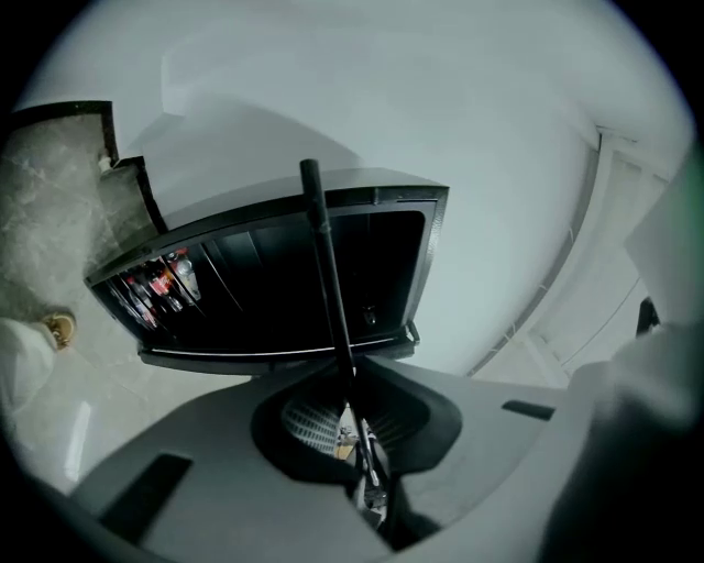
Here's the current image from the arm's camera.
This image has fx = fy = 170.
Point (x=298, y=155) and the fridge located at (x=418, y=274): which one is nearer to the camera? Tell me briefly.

The fridge located at (x=418, y=274) is nearer.

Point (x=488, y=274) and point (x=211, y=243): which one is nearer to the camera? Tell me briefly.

Point (x=211, y=243) is nearer.

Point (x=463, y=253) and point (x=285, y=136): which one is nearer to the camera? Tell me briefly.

Point (x=285, y=136) is nearer.

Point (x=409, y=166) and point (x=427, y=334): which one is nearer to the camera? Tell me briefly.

Point (x=409, y=166) is nearer.

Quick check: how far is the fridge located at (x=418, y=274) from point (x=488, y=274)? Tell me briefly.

Approximately 93.0 cm.

